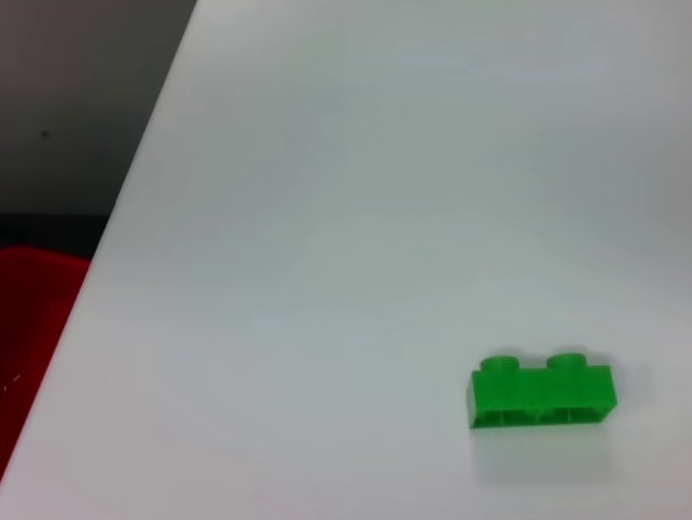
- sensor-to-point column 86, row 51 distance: 0.849 m.
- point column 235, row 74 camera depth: 0.266 m.
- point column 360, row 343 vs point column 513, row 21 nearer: Point column 360, row 343.
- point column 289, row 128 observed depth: 0.258 m.
